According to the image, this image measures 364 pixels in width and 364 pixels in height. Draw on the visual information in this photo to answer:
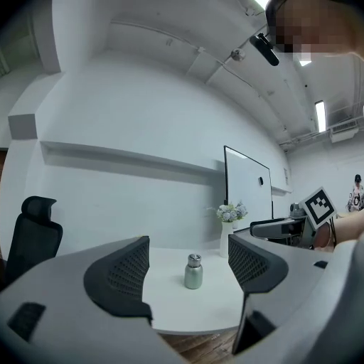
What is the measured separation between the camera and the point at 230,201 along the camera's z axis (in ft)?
3.18

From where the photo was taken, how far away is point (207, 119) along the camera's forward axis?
4.174ft

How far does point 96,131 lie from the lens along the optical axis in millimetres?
679

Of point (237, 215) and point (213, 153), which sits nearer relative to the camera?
point (237, 215)

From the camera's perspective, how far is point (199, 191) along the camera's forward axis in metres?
1.20

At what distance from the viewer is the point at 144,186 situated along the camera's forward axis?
3.090 feet

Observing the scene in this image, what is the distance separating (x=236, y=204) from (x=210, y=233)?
0.48 m

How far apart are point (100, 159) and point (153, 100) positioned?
793mm

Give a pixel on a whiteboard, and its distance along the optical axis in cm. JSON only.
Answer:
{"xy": [248, 191], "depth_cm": 114.6}

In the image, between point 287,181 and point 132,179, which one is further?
point 287,181

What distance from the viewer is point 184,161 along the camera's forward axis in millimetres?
991

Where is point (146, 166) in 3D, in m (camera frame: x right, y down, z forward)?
(-0.329, -0.143, 0.979)

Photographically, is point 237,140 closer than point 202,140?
No

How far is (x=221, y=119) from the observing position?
4.672 ft

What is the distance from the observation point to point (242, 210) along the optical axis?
1.878ft

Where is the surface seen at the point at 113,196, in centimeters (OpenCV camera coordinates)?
(-56.4, 11.9, 81.5)

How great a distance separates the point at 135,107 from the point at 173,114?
15.45 inches

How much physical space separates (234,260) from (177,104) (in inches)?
55.06
